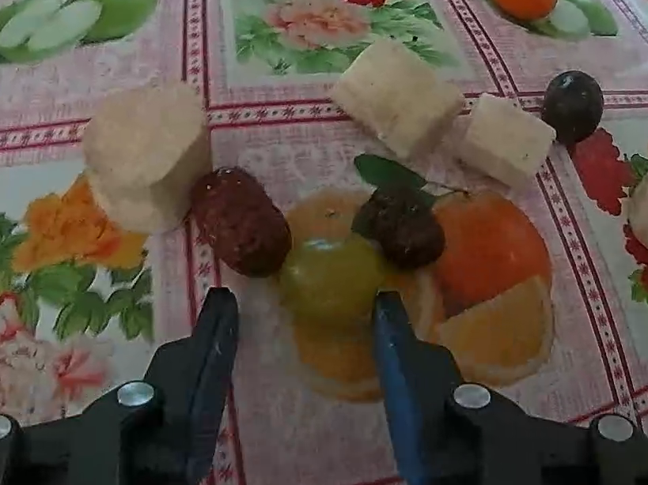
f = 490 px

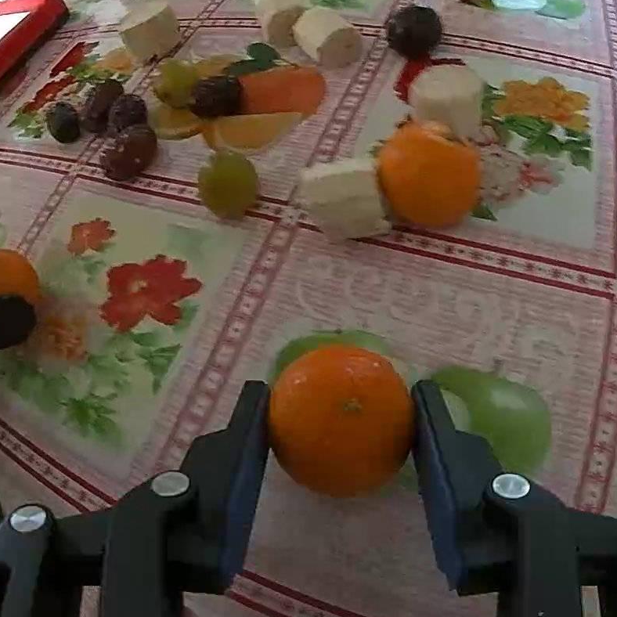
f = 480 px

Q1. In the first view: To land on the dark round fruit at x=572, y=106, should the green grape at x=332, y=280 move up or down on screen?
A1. up

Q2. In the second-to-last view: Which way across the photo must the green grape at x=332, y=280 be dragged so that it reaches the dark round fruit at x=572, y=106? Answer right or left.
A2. right

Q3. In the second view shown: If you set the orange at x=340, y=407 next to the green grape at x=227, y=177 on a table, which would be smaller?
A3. green grape

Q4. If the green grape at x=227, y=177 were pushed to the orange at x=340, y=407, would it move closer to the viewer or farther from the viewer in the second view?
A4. closer

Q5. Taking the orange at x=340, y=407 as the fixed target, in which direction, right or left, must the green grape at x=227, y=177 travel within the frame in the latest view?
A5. right

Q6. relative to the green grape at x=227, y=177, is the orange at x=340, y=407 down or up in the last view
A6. down

